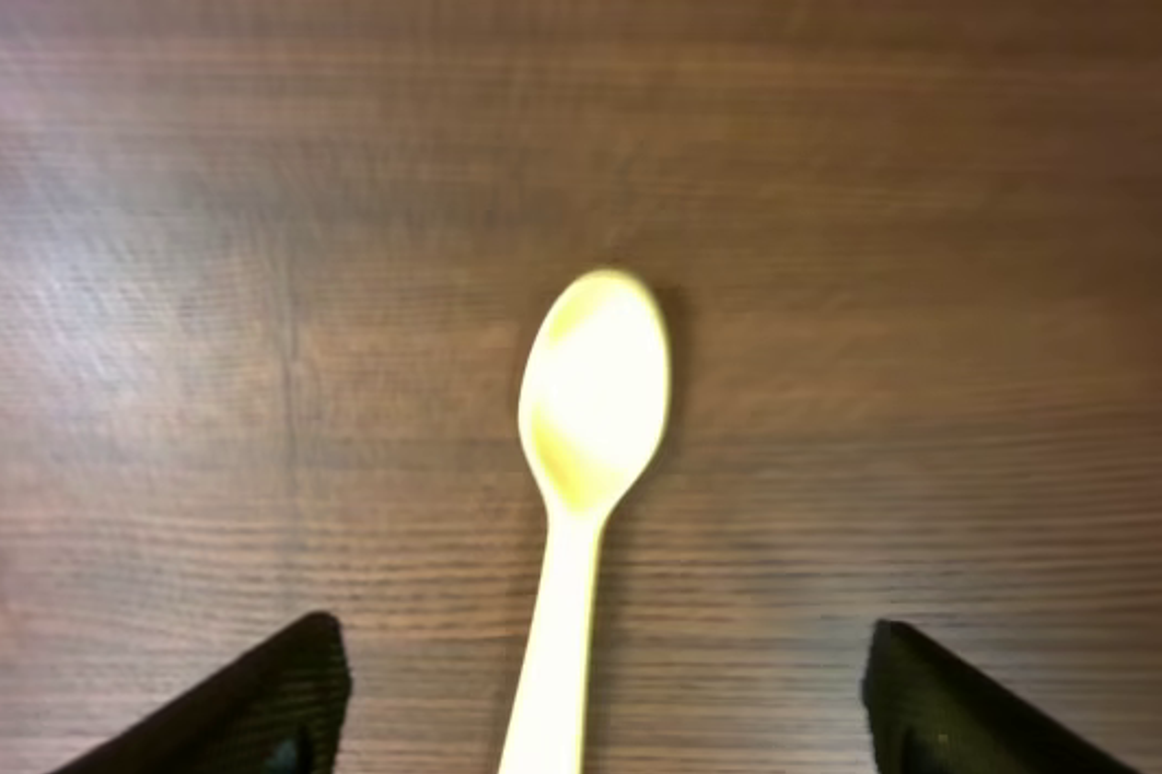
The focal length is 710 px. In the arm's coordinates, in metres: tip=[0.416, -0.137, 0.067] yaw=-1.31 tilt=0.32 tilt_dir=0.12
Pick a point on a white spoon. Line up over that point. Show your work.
White spoon: pixel (594, 401)
Where the gripper would land: (591, 507)
Gap right in the picture ~ 0.001 m
Gap up in the picture ~ 0.024 m
Picture right, in the arm's axes = (cos(yaw), sin(yaw)) = (cos(-1.31), sin(-1.31)) = (0.258, -0.966)
Picture up, in the arm's axes = (-sin(yaw), cos(yaw)) = (0.966, 0.258)
Move = gap right * picture right + gap up * picture up = 0.001 * (0.258, -0.966) + 0.024 * (0.966, 0.258) = (0.023, 0.005) m
Goal = tip + move = (0.416, -0.137) + (0.023, 0.005) = (0.439, -0.132) m
Distance to move = sqrt(0.023**2 + 0.005**2) = 0.024 m
Already lined up (within 0.02 m)? 0.024 >= 0.02, so no
